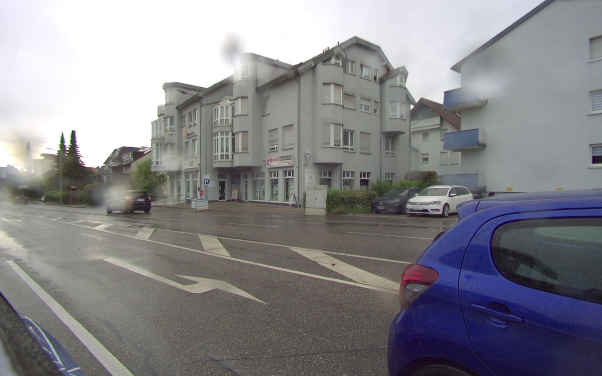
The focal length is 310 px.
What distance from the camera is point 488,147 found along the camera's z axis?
19366 mm

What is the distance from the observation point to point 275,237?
9.56 meters

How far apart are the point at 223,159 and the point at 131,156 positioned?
4206 cm

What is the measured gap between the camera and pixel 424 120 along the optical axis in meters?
39.0

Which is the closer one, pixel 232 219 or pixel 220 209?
pixel 232 219

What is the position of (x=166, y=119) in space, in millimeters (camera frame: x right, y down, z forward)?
(-13915, -7005, 33439)

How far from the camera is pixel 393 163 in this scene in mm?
28537

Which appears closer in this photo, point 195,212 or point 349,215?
point 349,215

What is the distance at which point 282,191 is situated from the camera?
23.8 m

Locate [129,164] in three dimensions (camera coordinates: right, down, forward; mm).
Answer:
(-29664, -3888, 55623)

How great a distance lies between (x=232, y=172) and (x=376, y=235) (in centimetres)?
2266

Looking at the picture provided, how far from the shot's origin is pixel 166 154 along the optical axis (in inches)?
1320

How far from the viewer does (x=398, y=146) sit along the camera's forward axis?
28952 mm

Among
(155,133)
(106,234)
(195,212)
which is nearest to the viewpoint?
(106,234)

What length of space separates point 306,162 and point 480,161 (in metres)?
11.2

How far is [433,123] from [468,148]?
63.5 feet

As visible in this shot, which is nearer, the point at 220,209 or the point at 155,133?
the point at 220,209

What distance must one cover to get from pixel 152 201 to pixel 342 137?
14353 mm

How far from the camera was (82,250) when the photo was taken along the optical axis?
810cm

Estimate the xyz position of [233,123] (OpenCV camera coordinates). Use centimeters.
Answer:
(-542, -527, 2677)

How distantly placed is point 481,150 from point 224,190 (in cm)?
2545

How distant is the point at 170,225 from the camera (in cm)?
1408

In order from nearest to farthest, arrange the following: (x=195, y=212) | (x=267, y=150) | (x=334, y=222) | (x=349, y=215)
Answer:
(x=334, y=222)
(x=349, y=215)
(x=195, y=212)
(x=267, y=150)
